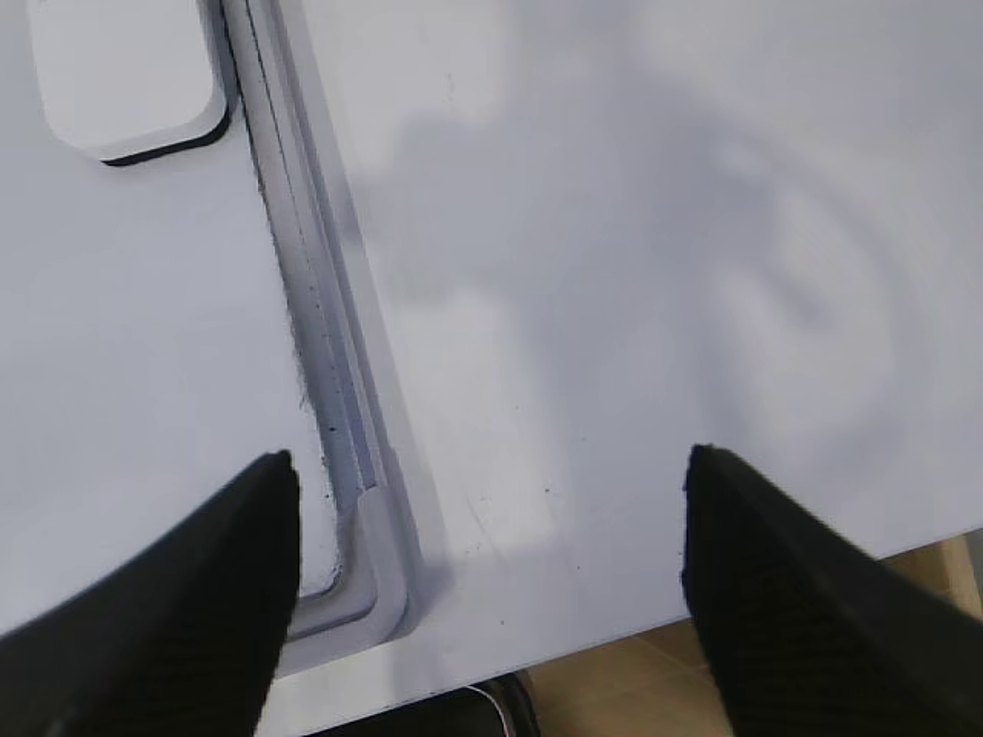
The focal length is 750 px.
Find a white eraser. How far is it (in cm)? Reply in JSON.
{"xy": [128, 68], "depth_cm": 28.7}
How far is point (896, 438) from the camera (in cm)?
26.7
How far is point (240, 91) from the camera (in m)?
0.31
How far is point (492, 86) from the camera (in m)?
0.31
